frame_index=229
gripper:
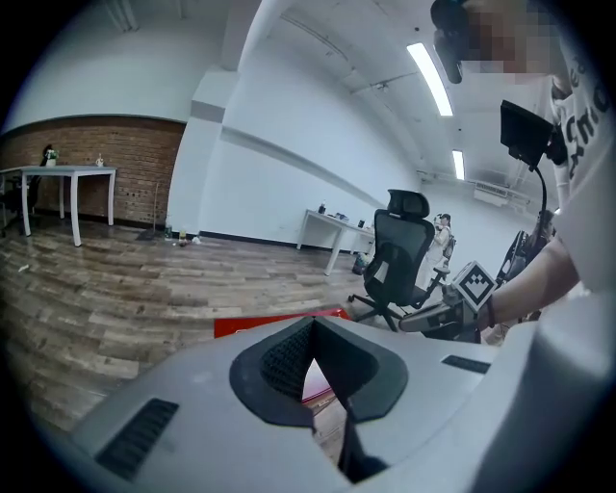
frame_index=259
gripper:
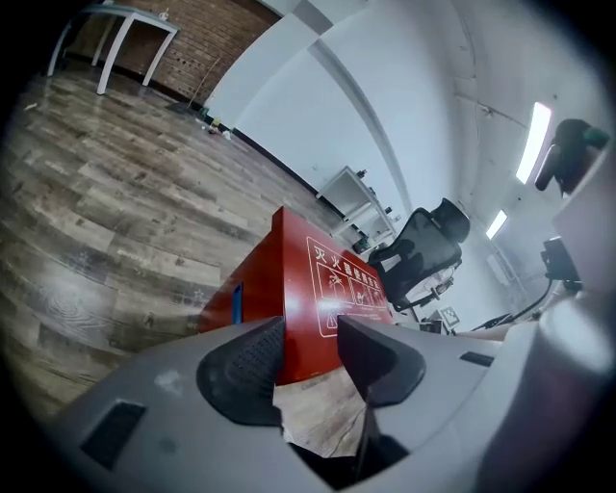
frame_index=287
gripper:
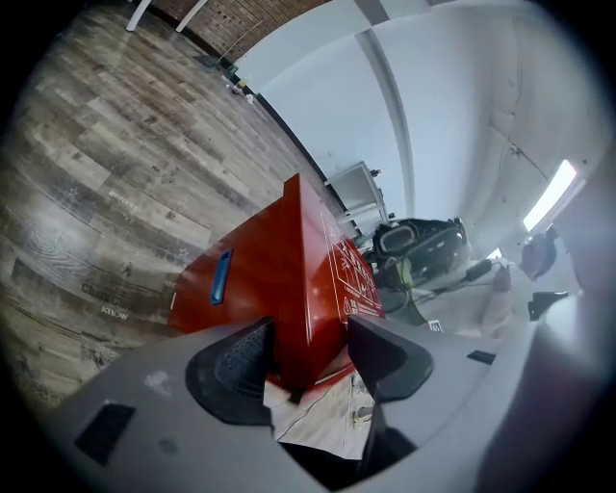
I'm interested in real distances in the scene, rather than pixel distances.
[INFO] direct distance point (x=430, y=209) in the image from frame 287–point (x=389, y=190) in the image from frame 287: 4.3 feet
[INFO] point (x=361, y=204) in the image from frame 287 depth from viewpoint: 9.5 feet
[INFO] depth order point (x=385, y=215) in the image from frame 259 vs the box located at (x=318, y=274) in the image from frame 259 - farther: Point (x=385, y=215) in the image from frame 259
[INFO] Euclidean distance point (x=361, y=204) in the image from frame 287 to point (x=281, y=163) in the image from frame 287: 6.8 feet
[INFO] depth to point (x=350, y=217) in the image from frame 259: 10.3 feet
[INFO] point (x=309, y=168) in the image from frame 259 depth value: 6.8 feet
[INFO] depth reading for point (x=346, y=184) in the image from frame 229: 8.7 feet
